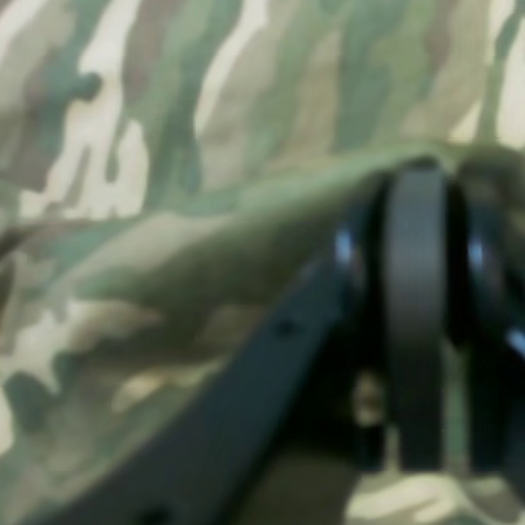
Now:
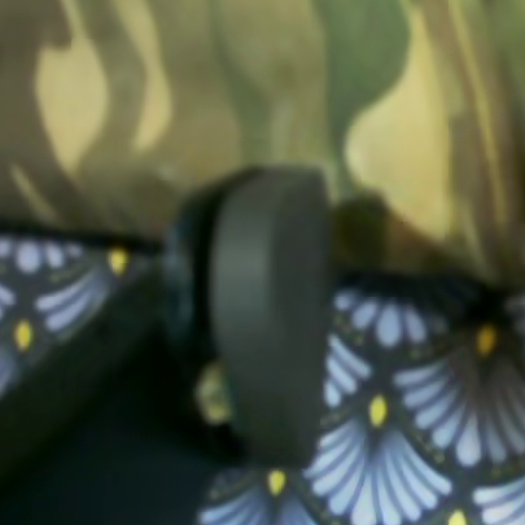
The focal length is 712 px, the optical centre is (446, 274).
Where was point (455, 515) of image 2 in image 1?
out of view
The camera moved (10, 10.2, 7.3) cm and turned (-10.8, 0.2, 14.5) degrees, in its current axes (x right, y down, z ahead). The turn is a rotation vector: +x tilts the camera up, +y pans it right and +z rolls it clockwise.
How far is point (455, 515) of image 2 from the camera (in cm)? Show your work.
In image 1: out of view, so can't triangulate
Depth by eye ≈ 14.4 cm
